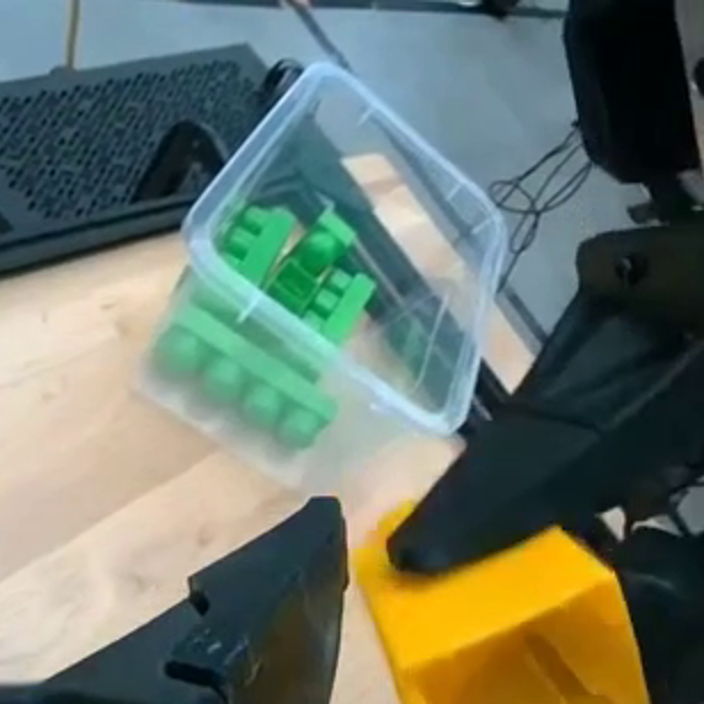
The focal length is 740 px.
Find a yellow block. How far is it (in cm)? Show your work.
Position in the image: (506, 670)
Opposite edges: (395, 685), (624, 608)
Apparent size = √((624 - 395)² + (685 - 608)²) = 242 px
Actual size ≈ 3.1 cm
Depth = focal length · actual size / apparent size = 740 · 3.1 / 242 = 9.5 cm
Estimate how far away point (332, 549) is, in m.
0.097
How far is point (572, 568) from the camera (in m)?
0.099
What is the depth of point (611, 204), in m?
3.237
